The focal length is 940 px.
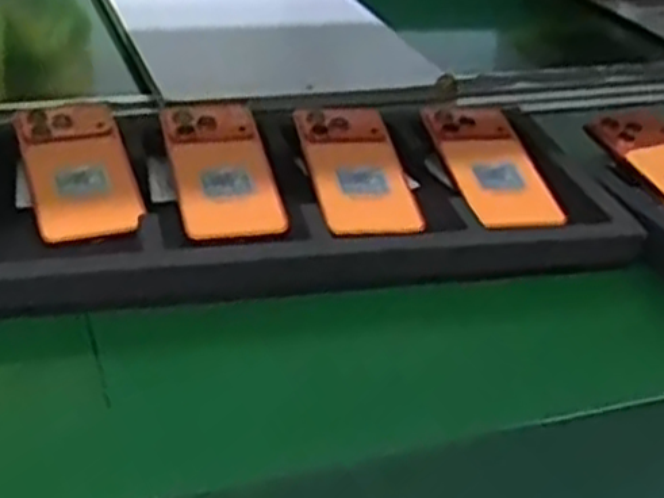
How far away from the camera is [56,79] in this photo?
159.0 centimetres

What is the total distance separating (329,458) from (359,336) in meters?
0.089

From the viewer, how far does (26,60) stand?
1.548 metres

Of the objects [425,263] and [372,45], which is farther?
[372,45]

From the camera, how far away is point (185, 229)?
647 mm

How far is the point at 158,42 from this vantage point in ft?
3.317

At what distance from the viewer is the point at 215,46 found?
998mm

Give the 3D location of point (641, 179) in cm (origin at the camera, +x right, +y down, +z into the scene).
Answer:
(23.9, -5.4, 72.9)

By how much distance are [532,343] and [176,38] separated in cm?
54.6

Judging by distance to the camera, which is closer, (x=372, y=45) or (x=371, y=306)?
(x=371, y=306)

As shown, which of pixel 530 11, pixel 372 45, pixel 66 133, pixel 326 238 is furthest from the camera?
pixel 530 11

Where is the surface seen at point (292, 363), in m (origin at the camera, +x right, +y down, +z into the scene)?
(-0.027, 0.079, 0.644)

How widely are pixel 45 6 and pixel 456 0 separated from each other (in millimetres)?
724

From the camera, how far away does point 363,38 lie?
967 mm

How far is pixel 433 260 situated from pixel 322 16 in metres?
0.469

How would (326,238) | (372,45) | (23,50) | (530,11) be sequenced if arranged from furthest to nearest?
(23,50) > (530,11) > (372,45) > (326,238)

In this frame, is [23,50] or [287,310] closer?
[287,310]

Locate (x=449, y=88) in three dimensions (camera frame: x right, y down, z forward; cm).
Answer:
(10.9, -14.9, 87.6)

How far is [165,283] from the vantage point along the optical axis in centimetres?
59.4

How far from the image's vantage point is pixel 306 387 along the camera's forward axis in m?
0.653

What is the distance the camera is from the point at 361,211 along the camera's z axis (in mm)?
673

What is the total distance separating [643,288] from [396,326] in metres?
0.169

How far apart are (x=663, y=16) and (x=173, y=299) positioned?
2.245 feet
